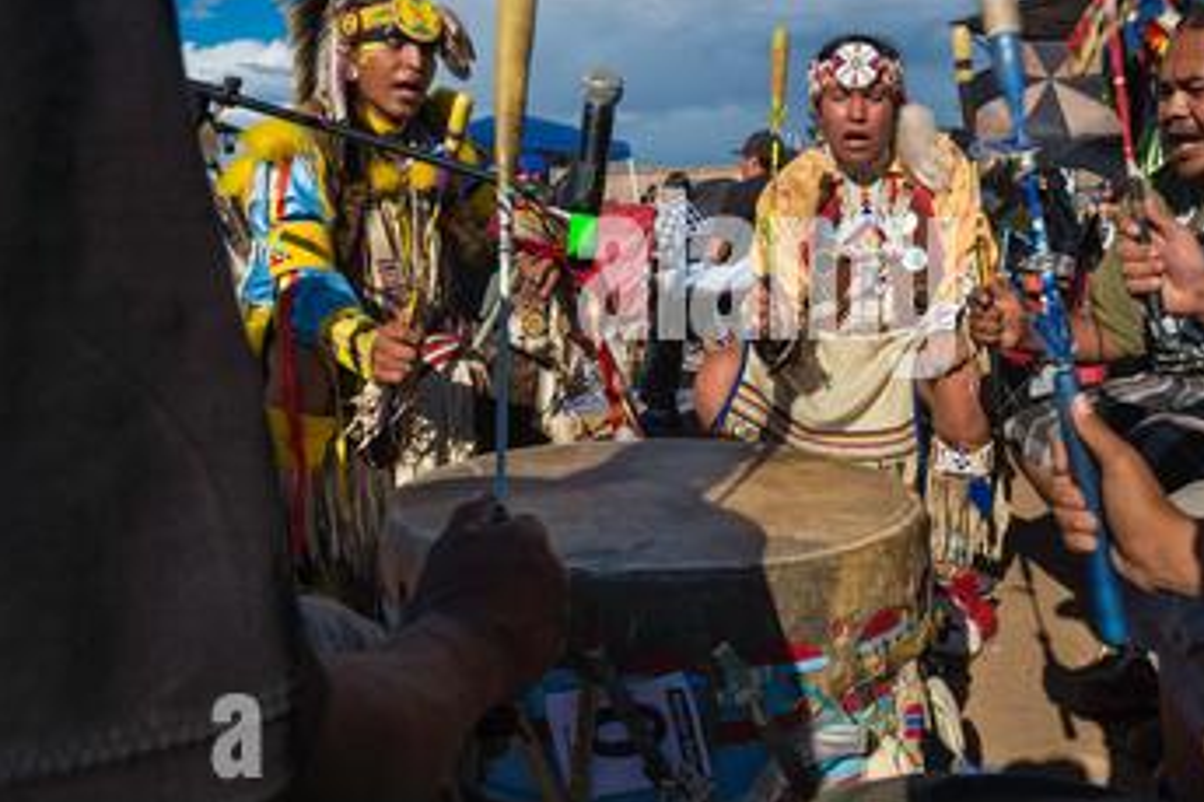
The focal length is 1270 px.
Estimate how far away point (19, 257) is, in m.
0.783
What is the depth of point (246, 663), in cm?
82.8
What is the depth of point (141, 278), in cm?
80.8
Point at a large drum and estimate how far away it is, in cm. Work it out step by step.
Pixel: (705, 625)
Opposite edges: (390, 590), (922, 646)
Span in the image = √((922 − 390)² + (646 − 590)²) = 535 px
Physical span ≈ 62.1 cm
Distance = focal length × physical span / span in the image = 1270 × 62.1 / 535 = 147.4 cm
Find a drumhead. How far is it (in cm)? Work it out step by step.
Pixel: (701, 548)
Opposite edges: (393, 513), (925, 569)
Span in the image = √((925 − 393)² + (569 − 513)²) = 535 px
Physical span ≈ 65.2 cm
Distance = focal length × physical span / span in the image = 1270 × 65.2 / 535 = 154.8 cm
